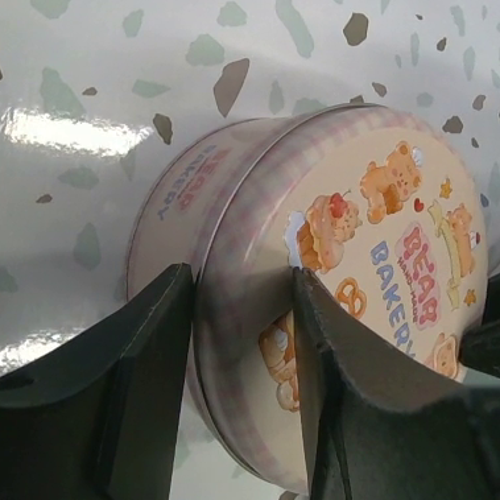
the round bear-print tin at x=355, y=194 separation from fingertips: 44 mm
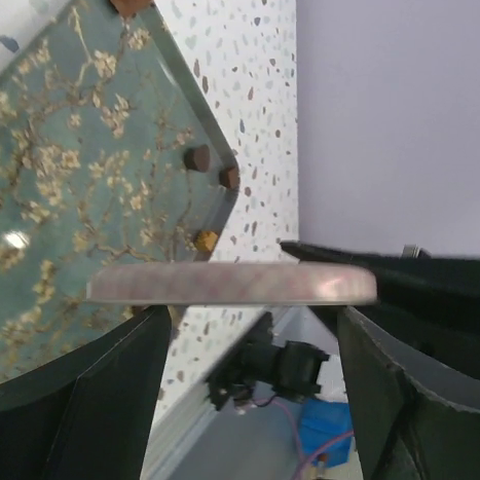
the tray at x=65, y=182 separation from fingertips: 255 mm
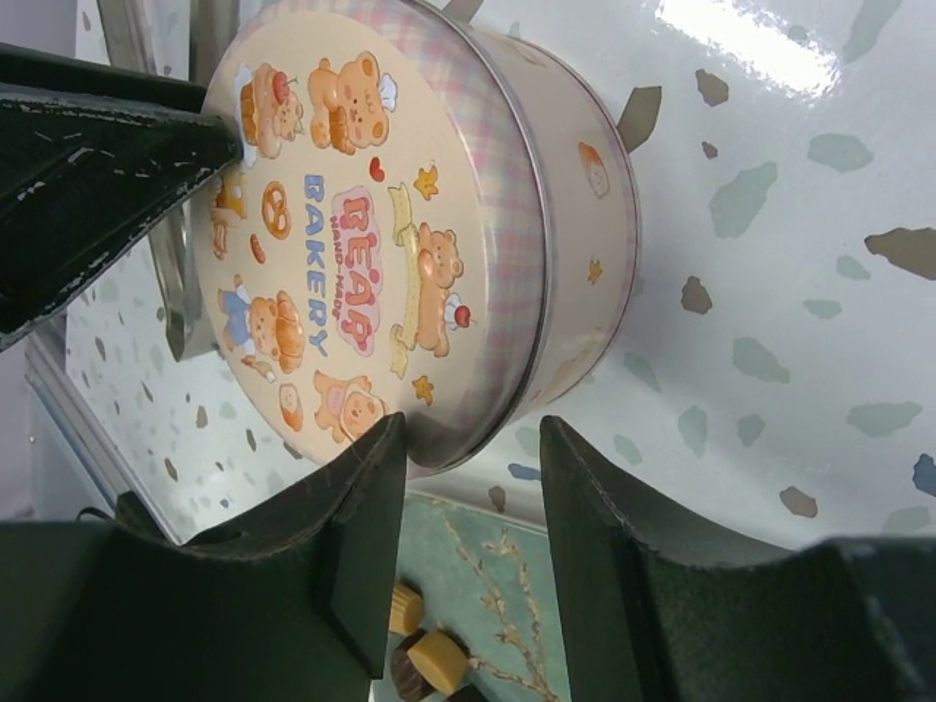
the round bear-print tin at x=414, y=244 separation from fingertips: 49 mm
